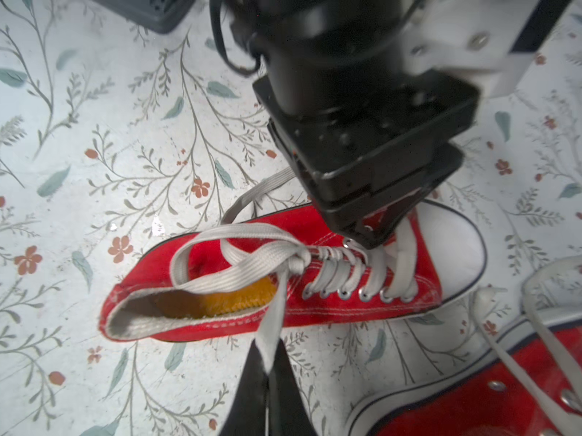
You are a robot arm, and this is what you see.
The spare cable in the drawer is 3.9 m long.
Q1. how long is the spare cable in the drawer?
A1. 3.9 m

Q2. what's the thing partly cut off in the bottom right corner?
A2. a red shoe

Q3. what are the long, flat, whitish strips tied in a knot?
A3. They're shoelaces.

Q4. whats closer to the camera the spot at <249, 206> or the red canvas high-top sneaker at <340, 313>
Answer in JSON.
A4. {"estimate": "red canvas high-top sneaker at <340, 313>"}

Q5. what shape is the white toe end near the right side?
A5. It's rounded, like a half oval.

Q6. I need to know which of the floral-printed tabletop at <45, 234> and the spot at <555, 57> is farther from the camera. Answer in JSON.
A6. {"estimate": "spot at <555, 57>"}

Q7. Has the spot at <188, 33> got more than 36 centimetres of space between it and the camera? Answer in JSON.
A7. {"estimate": false}

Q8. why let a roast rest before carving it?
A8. Resting lets the juices settle back into the meat so fewer run out when it's cut.

